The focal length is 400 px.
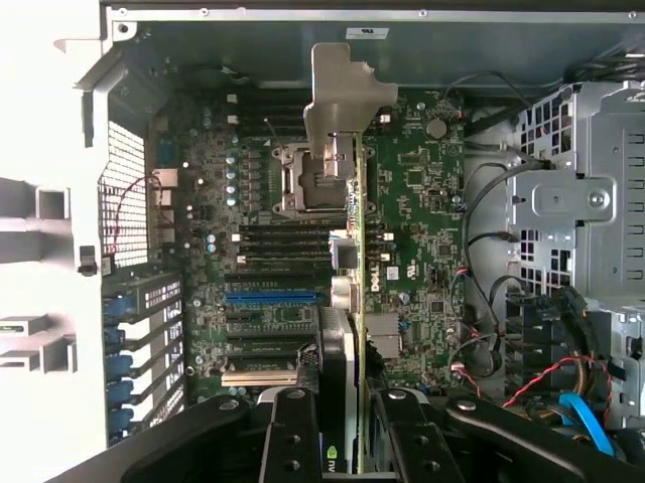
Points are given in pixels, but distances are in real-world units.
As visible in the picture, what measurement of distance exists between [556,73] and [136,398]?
1.494 ft

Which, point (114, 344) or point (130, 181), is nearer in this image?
point (114, 344)

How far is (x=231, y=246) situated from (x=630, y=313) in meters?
0.33

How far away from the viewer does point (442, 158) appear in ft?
1.32

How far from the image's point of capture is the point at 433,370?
40.9cm

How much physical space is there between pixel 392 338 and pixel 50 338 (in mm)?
352

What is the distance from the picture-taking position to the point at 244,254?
0.39 m

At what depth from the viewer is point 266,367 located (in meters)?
0.40

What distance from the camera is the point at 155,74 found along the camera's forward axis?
1.019ft

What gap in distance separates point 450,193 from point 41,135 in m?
0.43

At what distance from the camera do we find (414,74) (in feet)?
1.21

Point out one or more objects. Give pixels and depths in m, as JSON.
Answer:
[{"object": "motherboard", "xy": [423, 201], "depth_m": 0.403}, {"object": "CPU socket", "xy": [303, 181], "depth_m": 0.396}]

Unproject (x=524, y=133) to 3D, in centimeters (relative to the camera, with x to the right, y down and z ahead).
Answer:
(20.8, -11.6, 40.3)

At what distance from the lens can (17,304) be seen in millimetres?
407

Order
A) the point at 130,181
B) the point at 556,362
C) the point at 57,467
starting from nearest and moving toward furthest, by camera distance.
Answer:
the point at 556,362
the point at 130,181
the point at 57,467

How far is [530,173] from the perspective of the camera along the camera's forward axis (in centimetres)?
32.4

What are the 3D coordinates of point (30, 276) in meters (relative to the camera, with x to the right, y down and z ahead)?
(-0.301, 0.031, 0.407)

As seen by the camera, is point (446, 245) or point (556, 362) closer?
point (556, 362)
